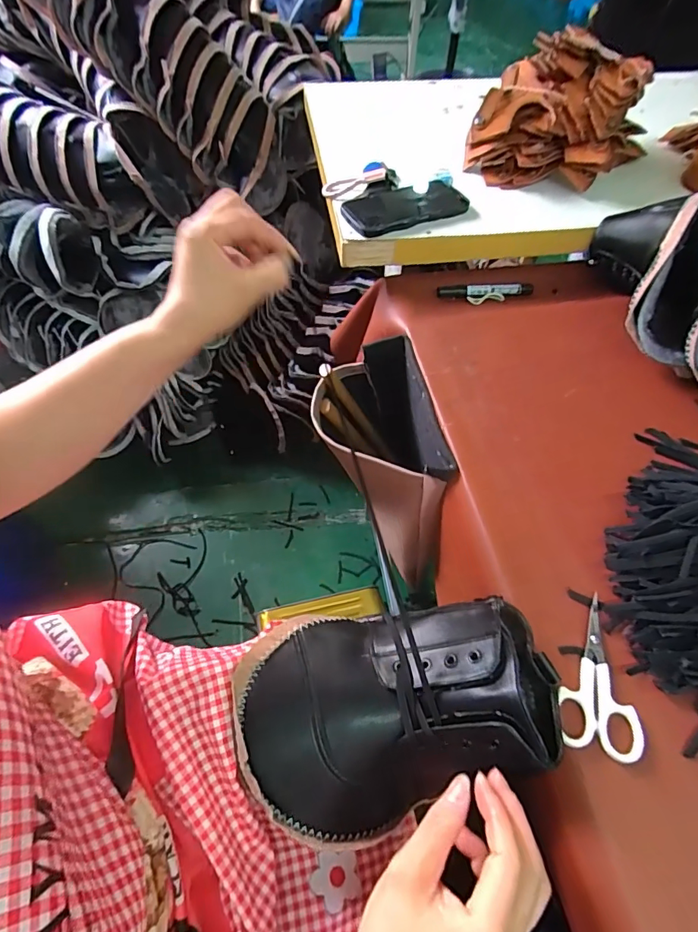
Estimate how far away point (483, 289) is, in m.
0.65
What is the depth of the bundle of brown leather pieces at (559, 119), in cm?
67.4
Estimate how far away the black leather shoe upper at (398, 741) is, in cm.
36.0
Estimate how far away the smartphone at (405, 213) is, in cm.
63.1
